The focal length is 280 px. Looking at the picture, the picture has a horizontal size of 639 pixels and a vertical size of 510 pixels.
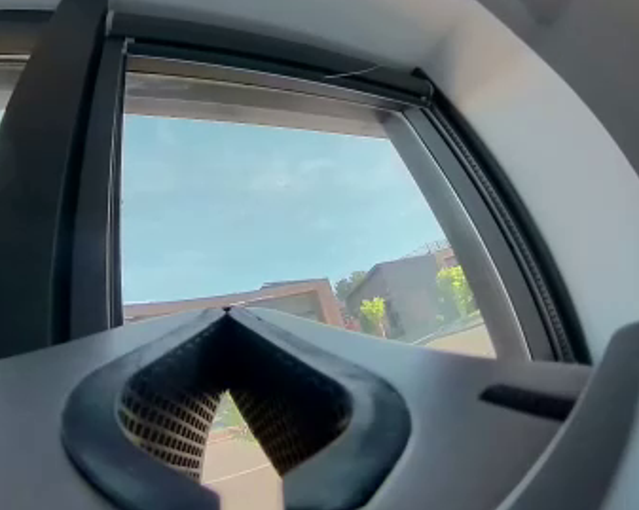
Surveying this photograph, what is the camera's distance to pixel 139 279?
37.6cm

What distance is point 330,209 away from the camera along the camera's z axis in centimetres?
62.1

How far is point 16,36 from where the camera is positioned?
19.5 centimetres

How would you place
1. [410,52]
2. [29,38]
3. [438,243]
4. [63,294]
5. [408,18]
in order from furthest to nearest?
[438,243] → [410,52] → [408,18] → [29,38] → [63,294]

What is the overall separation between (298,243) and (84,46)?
1.558 feet

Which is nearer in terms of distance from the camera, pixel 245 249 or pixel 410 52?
pixel 245 249

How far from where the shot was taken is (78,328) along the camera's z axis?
0.16 meters

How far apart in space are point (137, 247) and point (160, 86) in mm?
292

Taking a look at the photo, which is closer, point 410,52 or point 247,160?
point 247,160

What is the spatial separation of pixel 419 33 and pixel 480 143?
319 millimetres

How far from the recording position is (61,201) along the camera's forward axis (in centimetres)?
15.5

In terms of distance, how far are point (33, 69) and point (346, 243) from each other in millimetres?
607

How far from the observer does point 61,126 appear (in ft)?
0.54

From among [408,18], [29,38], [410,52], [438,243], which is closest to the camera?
[29,38]

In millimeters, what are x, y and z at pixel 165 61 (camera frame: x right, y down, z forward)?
(-218, -289, 320)

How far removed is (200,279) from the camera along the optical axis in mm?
430

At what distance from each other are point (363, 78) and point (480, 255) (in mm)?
511

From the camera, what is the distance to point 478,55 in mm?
658

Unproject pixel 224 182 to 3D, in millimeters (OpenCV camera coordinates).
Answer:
(-164, -124, 475)

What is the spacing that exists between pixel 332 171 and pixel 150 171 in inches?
15.86

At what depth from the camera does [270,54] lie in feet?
1.36

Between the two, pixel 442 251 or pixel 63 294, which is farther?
pixel 442 251

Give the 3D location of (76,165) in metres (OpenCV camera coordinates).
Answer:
(-0.209, -0.069, 0.181)
